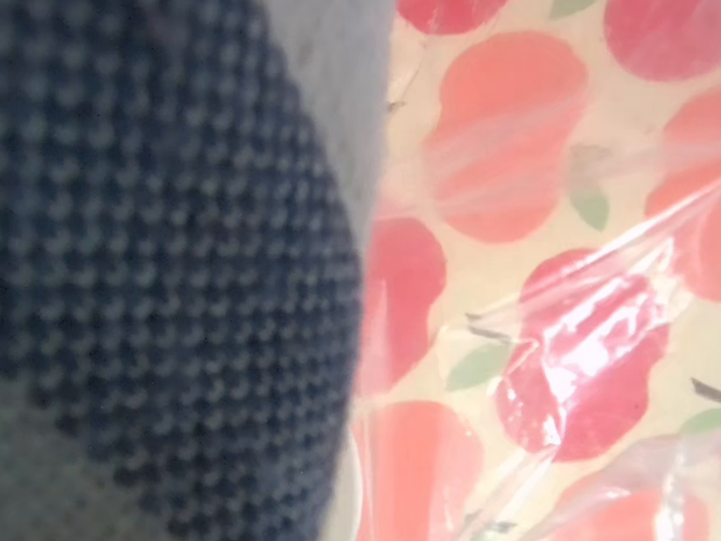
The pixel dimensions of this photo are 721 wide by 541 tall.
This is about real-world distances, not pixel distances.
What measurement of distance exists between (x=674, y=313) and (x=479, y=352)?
168mm

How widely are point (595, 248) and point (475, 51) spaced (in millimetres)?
202

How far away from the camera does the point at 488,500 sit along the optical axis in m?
0.588

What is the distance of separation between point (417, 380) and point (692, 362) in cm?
23.7

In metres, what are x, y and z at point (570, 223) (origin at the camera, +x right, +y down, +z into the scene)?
(0.181, -0.035, 0.604)

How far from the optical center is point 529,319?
598 mm

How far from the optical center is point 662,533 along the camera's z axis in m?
0.590

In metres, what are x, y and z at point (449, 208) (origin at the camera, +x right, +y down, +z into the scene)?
(0.075, -0.051, 0.599)

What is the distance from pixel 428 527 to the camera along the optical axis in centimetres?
58.4

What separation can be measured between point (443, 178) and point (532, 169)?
7.8 centimetres

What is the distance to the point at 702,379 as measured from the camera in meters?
0.604

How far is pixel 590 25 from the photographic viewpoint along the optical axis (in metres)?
0.614

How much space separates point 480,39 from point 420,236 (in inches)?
6.93

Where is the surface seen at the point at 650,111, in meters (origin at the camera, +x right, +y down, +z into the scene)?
(0.243, -0.126, 0.613)

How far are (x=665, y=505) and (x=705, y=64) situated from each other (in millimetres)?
366

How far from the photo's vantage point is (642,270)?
1.986 ft

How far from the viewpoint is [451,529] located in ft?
1.921

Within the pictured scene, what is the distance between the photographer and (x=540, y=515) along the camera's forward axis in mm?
590
